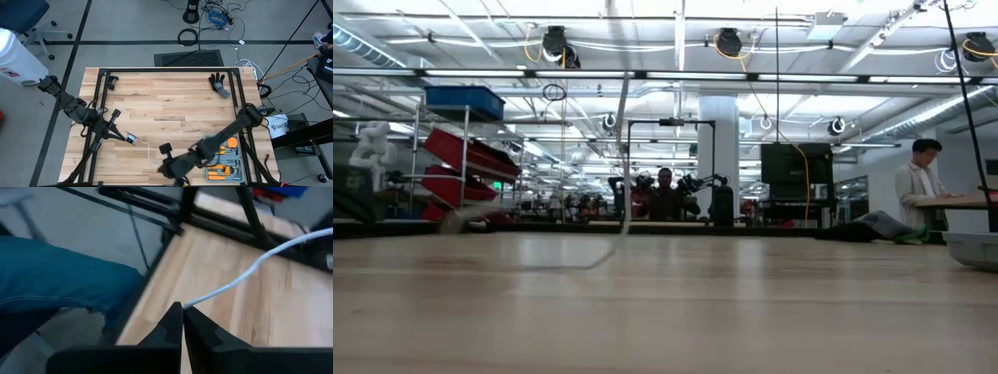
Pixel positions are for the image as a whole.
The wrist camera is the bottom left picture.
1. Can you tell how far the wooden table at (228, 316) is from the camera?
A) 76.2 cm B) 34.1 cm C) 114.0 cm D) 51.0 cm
B)
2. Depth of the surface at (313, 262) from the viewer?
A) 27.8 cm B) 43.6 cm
B)
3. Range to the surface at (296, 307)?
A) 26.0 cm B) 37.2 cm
B)
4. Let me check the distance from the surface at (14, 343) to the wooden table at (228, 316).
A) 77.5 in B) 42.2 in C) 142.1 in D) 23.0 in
D)
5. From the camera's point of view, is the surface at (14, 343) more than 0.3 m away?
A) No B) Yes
B)
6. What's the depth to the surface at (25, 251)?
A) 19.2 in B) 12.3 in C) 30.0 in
A)
